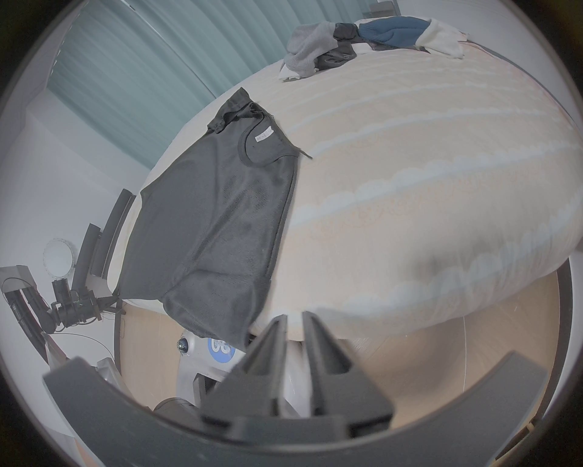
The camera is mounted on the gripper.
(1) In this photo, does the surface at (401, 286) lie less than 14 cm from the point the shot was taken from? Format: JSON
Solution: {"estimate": true}
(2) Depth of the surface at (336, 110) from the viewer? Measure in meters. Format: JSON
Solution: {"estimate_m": 0.170}
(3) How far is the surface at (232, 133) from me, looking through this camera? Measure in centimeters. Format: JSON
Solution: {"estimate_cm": 27.3}
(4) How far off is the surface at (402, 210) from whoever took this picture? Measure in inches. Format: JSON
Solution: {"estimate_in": 3.7}
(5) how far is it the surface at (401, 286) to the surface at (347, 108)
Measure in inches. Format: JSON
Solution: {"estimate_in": 8.3}
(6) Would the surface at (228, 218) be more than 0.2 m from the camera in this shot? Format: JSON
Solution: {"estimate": false}
